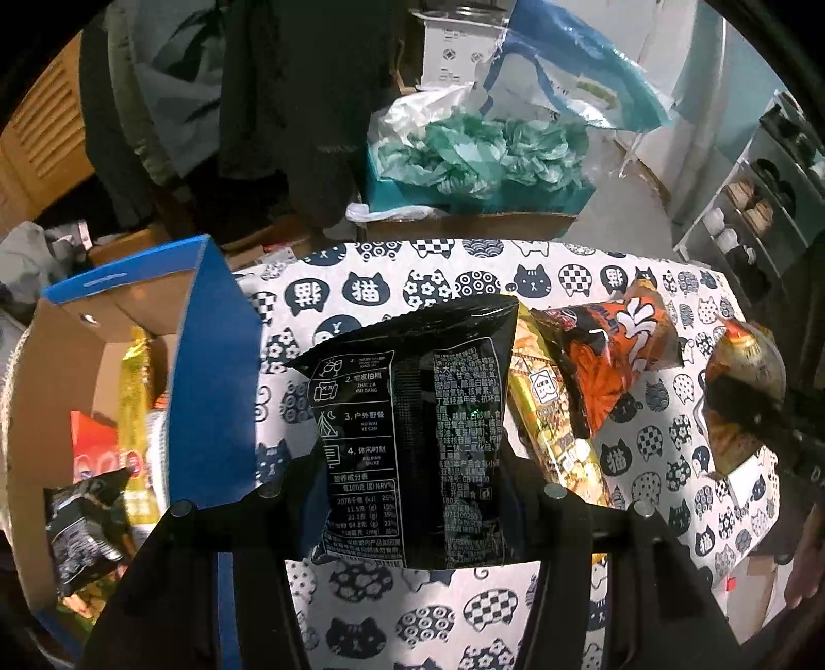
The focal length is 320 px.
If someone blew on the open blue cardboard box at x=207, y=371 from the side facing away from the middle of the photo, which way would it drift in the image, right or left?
right

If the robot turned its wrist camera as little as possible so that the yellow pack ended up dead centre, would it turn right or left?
right

